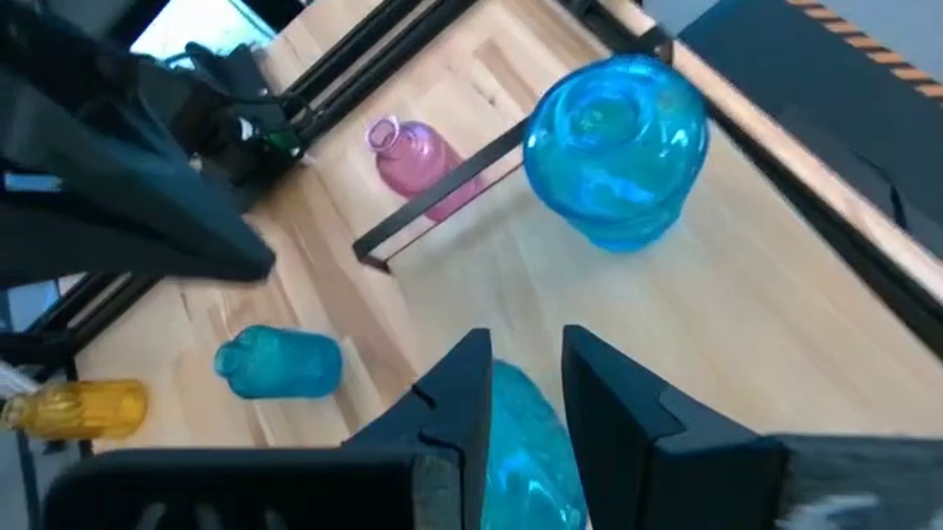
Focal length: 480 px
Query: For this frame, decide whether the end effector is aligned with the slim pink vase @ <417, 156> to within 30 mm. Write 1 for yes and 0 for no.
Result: 0
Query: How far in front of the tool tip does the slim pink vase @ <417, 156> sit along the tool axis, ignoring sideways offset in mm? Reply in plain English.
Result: That'd be 281 mm.
